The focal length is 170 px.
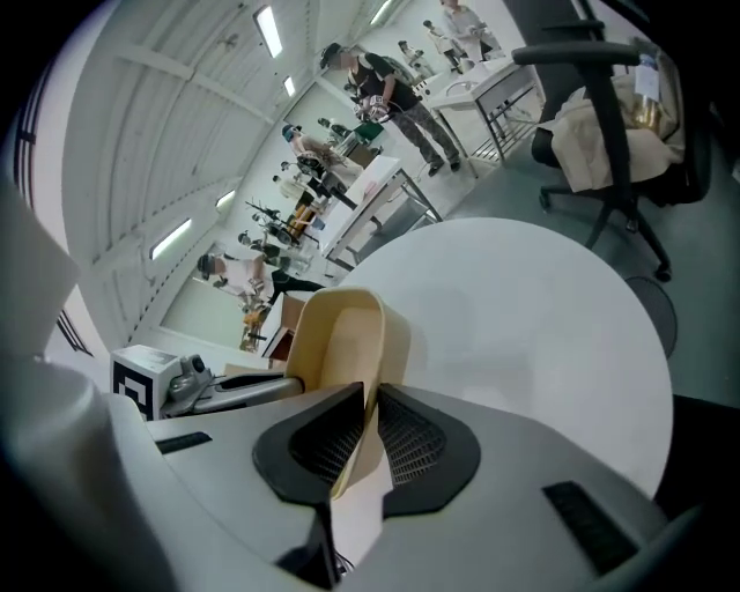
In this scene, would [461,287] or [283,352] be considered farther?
[283,352]

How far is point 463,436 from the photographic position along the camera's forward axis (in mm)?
53

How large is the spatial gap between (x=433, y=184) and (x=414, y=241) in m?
1.947

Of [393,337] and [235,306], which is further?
[235,306]

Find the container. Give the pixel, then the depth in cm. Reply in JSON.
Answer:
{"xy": [337, 337], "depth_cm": 16.3}

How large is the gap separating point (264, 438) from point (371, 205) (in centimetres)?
101.6

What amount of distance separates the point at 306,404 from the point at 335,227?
3.489 feet

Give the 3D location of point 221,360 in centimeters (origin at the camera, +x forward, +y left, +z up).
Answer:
(269.6, 291.8, -124.1)

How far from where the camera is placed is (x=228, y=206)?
4.218 metres

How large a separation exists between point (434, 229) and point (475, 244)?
0.072 m

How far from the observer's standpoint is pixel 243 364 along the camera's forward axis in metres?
2.984

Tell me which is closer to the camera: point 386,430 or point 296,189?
point 386,430

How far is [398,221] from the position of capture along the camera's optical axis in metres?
1.175

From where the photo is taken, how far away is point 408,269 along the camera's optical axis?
24.3 cm

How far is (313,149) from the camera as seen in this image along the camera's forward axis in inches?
70.39

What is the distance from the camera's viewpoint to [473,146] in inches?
51.49

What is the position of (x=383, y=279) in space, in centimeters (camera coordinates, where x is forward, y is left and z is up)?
(27.8, -2.0, 2.8)

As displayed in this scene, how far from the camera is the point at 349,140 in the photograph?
229.4 centimetres
